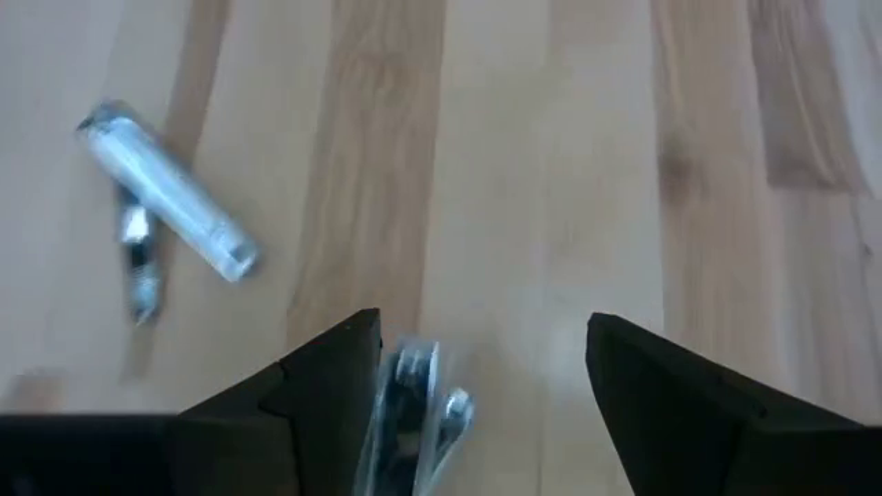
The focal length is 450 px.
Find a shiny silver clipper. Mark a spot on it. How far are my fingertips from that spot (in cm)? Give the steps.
Where the fingertips would meet: at (485, 326), depth ≈ 10.9 cm
Shiny silver clipper: at (139, 164), depth ≈ 16.2 cm
Ahead = object depth − fingertip depth = 16.2 − 10.9 = 5.3 cm
Right of the fingertips ≈ -12.0 cm
Down from the fingertips ≈ -5.0 cm
Total distance = √(ahead² + right² + down²) = √(5.3² + (-12.0)² + (-5.0)²) = 14.0 cm
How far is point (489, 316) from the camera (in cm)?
16.0
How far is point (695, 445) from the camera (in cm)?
6.6
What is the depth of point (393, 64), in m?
0.19
